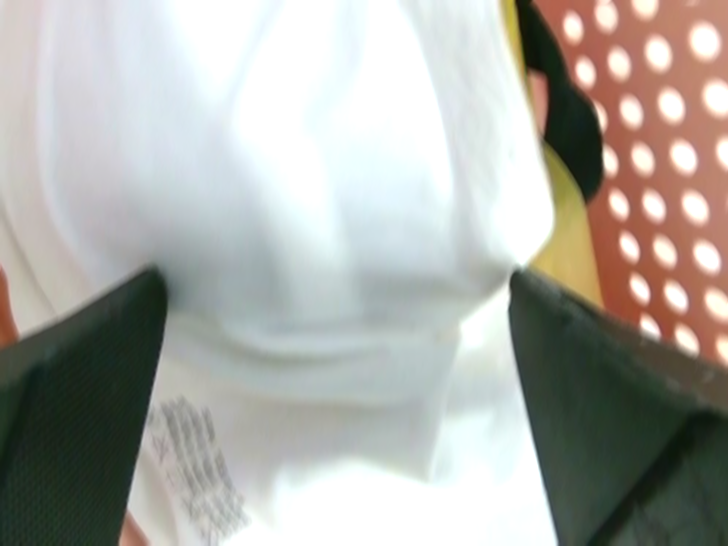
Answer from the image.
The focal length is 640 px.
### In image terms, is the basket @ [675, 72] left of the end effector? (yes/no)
No

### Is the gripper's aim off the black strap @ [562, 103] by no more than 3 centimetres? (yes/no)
No

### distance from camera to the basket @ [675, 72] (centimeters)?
16.6

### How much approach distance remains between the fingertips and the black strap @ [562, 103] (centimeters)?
5.1

